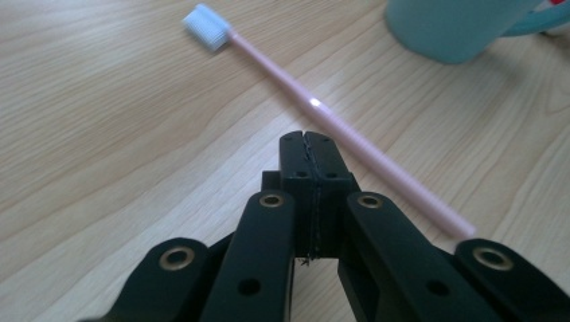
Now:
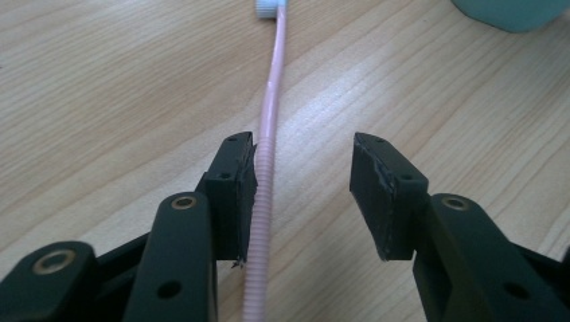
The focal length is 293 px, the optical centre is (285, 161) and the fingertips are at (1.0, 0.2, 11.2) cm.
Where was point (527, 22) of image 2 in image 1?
[459, 54]
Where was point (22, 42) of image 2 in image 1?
out of view
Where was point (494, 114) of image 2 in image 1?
[435, 136]
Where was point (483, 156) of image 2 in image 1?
[428, 174]
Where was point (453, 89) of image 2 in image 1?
[398, 114]
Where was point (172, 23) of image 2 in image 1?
[129, 54]
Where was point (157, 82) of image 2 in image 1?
[112, 110]
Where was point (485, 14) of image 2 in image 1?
[423, 47]
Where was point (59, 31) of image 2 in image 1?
[8, 60]
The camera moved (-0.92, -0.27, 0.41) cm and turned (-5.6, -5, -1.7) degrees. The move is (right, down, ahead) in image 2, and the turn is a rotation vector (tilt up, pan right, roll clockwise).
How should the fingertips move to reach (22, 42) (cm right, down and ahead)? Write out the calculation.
Match in image 1: out of view, so can't triangulate
Estimated depth ≈ 14.1 cm
Right of the camera ≈ -12.8 cm
Down from the camera ≈ -5.8 cm
From the fingertips = (right, down, depth) - fingertips = (-12.8, -5.8, 14.1) - (1.0, 0.2, 11.2) = (-13.8, -6.0, 2.9) cm
Between the fingers? no
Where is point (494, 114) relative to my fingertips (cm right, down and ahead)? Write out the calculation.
Match in image 1: (435, 136)
Lens distortion: small
Without the rotation = (435, 136) rotated by (5.6, 5, 1.7) degrees = (472, 110)
Parallax in x = 472 - 494 = -22 px
Pixels from centre = 472 - 285 = 187 px
Depth = (focal length * move right - pixels from centre * move ahead) / parallax = (293 * (-0.92) - 187 * 0.41) / (-22) = (-269.56 - 76.67) / (-22) = -346.23 / (-22) = 15.7 cm
Right of the camera = (x - centre x) * depth / focal length = (494 - 285) * 15.7 / 293 = 11.2 cm
Down from the camera = (y - centre y) * depth / focal length = (114 - 161) * 15.7 / 293 = -2.5 cm
From the fingertips = (right, down, depth) - fingertips = (11.2, -2.5, 15.7) - (1.0, 0.2, 11.2) = (10.2, -2.7, 4.5) cm
Between the fingers? no
